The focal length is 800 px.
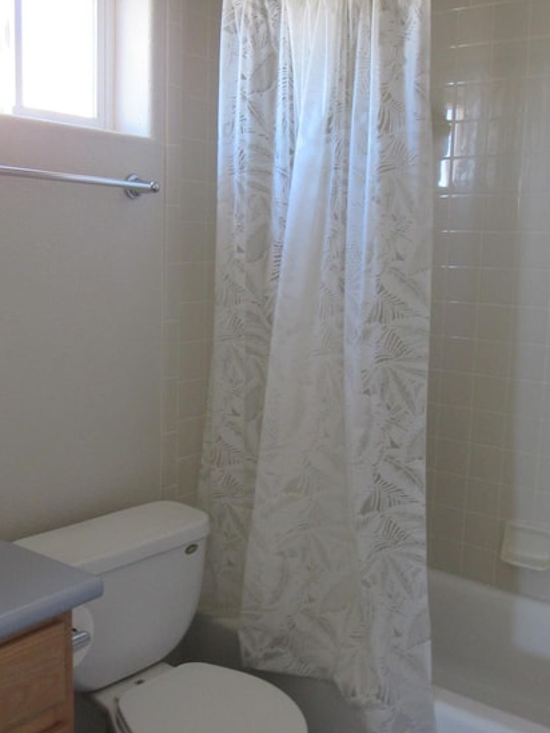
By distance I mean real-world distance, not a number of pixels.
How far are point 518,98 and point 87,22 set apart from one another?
129 centimetres

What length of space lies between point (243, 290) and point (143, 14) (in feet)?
2.52

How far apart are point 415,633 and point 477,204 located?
1.35 meters

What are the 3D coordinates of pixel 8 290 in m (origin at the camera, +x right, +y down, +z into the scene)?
(-0.60, -0.17, 1.80)

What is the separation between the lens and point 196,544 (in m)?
2.01

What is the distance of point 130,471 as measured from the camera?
216 cm

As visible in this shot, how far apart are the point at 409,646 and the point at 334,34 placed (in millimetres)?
1458

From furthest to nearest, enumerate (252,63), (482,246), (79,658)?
(482,246)
(252,63)
(79,658)

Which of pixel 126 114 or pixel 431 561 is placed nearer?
pixel 126 114

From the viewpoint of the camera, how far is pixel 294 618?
6.88 feet

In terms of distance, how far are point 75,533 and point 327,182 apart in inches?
40.6

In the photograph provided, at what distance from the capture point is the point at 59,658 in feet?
4.48

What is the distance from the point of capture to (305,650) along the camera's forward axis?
6.86ft

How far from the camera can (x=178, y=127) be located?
7.13 ft

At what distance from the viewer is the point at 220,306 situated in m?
2.19

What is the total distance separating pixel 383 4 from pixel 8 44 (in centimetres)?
88

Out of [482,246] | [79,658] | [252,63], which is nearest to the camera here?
[79,658]

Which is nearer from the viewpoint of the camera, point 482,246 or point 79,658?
point 79,658

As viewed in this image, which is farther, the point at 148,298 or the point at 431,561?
the point at 431,561

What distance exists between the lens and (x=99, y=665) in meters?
1.82

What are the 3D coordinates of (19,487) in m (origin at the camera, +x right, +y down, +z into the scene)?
(-0.60, 0.29, 1.87)

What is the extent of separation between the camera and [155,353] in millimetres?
2191

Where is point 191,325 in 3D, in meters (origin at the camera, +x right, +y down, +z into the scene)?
(-0.24, -0.12, 2.29)
